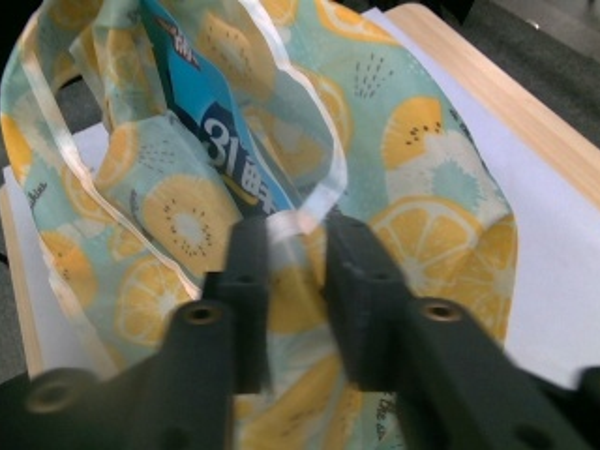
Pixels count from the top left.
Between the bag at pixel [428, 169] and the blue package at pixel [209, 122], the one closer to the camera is the bag.
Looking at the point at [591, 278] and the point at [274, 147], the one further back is the point at [591, 278].
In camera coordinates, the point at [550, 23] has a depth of 58 in.
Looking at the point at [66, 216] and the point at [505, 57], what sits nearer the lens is the point at [66, 216].
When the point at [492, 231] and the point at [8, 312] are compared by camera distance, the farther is the point at [8, 312].
